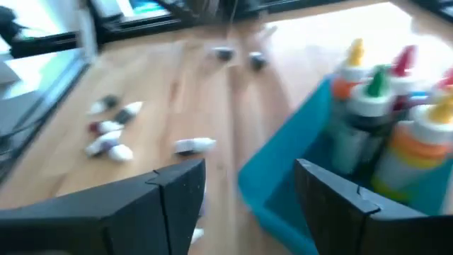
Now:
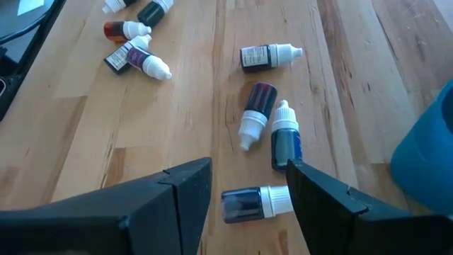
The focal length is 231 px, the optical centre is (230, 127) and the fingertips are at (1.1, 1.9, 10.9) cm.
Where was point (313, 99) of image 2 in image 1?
[218, 173]
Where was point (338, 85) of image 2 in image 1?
[234, 164]
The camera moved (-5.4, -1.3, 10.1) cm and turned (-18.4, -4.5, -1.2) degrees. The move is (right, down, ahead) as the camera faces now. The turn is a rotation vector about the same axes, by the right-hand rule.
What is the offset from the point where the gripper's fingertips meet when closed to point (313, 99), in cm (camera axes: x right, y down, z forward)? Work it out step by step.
Match in image 1: (218, 173)
Lens distortion: small
Corrected for the turn = (218, 173) rotated by (18.4, 4.5, 1.2) degrees = (236, 98)
Disparity in x = 236 − 313 = -77 px
Pixels from centre = 236 − 230 = 6 px
Depth = (focal length × move right − pixels from centre × move ahead) ÷ disparity = (231 × (-5.4) − 6 × 10.1) ÷ (-77) = (-1247.4 − 60.6) ÷ (-77) = -1308 ÷ (-77) = 17.0 cm
Right of the camera = (x − centre x) × depth ÷ focal length = (313 − 230) × 17.0 ÷ 231 = 6.1 cm
Down from the camera = (y − centre y) × depth ÷ focal length = (99 − 127) × 17.0 ÷ 231 = -2.1 cm
From the fingertips = (right, down, depth) − fingertips = (6.1, -2.1, 17.0) − (1.1, 1.9, 10.9) = (5.0, -4.0, 6.1) cm
Between the fingers? no
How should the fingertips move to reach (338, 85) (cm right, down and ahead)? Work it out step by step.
Match in image 1: (234, 164)
Lens distortion: small
Corrected for the turn = (234, 164) rotated by (18.4, 4.5, 1.2) degrees = (252, 89)
Disparity in x = 252 − 338 = -86 px
Pixels from centre = 252 − 230 = 22 px
Depth = (focal length × move right − pixels from centre × move ahead) ÷ disparity = (231 × (-5.4) − 22 × 10.1) ÷ (-86) = (-1247.4 − 222.2) ÷ (-86) = -1469.6 ÷ (-86) = 17.1 cm
Right of the camera = (x − centre x) × depth ÷ focal length = (338 − 230) × 17.1 ÷ 231 = 8.0 cm
Down from the camera = (y − centre y) × depth ÷ focal length = (85 − 127) × 17.1 ÷ 231 = -3.1 cm
From the fingertips = (right, down, depth) − fingertips = (8.0, -3.1, 17.1) − (1.1, 1.9, 10.9) = (6.9, -5.0, 6.2) cm
Between the fingers? no
